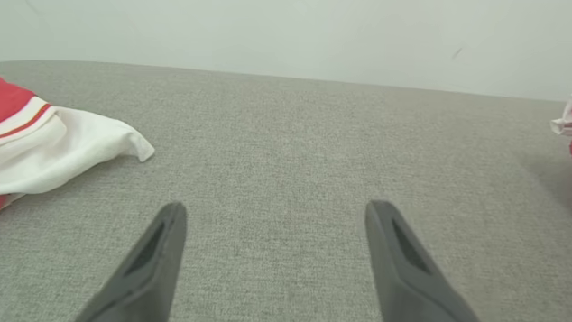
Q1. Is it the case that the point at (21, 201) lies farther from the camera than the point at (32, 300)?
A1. yes

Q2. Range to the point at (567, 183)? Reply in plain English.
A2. Estimated at 31.1 centimetres.

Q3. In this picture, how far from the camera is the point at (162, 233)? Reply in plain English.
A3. Around 9.2 centimetres.

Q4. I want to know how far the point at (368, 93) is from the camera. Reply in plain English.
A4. Estimated at 43.9 centimetres.

